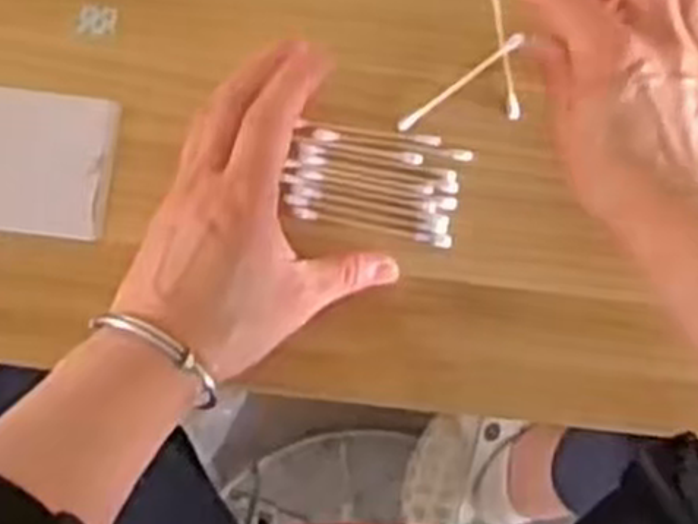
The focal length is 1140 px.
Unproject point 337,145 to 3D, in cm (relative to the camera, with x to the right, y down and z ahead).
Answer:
(-0.5, -5.5, 53.7)

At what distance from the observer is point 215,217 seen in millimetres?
470

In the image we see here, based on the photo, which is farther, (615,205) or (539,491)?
(539,491)

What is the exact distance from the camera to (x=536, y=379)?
0.542 meters

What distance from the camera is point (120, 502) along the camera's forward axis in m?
0.441

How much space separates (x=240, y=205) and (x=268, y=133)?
0.034 meters

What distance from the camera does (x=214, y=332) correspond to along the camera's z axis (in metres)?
0.470

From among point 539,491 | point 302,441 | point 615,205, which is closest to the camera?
point 615,205

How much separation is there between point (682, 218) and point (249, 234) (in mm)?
173

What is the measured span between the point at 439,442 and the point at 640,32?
581mm

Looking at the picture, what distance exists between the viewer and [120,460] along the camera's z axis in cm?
44.3

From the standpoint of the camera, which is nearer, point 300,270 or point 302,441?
point 300,270

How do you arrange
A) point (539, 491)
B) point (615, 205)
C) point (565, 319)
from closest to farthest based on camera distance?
1. point (615, 205)
2. point (565, 319)
3. point (539, 491)

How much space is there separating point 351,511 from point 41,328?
0.597m

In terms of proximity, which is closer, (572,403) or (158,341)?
(158,341)

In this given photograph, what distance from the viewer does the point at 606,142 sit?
459 millimetres

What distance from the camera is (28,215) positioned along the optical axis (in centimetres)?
54.1

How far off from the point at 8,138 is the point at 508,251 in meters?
0.241

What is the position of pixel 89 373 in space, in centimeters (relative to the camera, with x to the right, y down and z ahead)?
(-10.0, 4.3, 44.8)

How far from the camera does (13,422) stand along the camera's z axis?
43.6cm

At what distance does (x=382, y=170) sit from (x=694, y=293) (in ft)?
0.549

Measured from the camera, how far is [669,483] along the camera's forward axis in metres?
0.442

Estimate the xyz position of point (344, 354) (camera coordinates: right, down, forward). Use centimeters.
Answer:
(-0.2, 4.4, 53.9)
